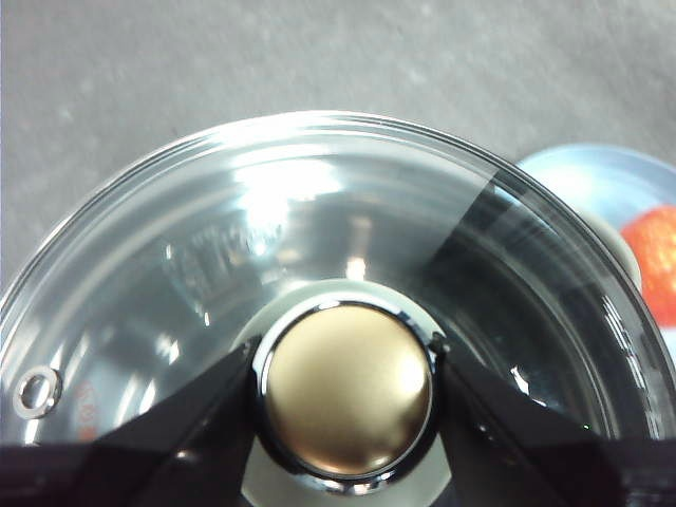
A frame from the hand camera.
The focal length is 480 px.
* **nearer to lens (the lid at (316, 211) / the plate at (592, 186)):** lid
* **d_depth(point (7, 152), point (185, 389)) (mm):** 274
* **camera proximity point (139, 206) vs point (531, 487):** point (531, 487)
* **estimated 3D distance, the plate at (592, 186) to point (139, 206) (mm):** 340
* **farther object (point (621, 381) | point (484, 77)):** point (484, 77)
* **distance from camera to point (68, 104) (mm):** 396
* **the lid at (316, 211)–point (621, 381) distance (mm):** 126
